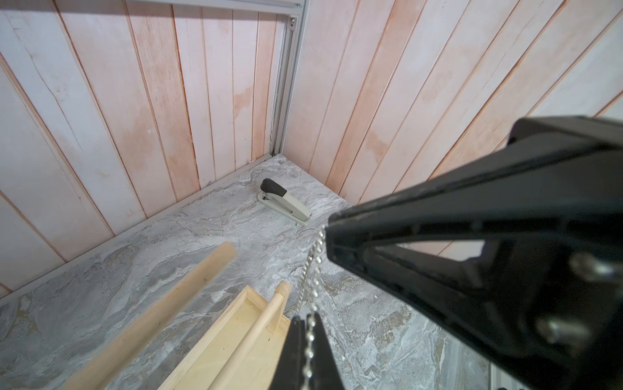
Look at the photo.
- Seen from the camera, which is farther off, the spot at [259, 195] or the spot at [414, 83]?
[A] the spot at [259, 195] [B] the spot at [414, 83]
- [A]
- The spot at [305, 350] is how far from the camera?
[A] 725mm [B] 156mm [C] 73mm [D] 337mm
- [C]
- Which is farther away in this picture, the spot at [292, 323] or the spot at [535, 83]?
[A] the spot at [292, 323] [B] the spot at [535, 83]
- [B]
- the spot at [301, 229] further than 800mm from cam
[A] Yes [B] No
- [B]
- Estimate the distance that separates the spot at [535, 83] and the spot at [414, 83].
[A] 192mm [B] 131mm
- [A]
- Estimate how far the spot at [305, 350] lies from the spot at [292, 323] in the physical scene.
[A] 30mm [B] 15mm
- [B]
